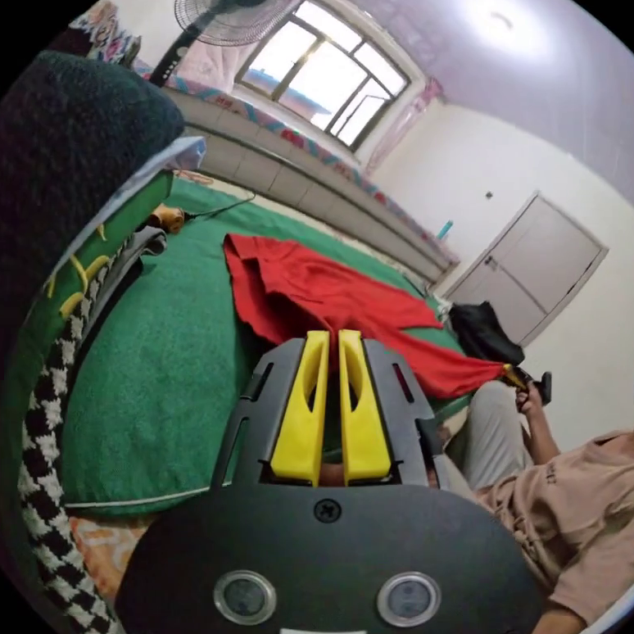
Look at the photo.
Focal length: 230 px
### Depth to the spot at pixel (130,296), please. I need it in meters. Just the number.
0.25

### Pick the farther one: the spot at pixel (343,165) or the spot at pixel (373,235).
spot at pixel (373,235)

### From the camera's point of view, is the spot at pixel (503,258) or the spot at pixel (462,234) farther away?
spot at pixel (462,234)

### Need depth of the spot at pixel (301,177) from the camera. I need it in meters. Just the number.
1.29

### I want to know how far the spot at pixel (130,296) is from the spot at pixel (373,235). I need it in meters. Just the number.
1.87

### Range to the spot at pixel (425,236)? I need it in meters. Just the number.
2.07

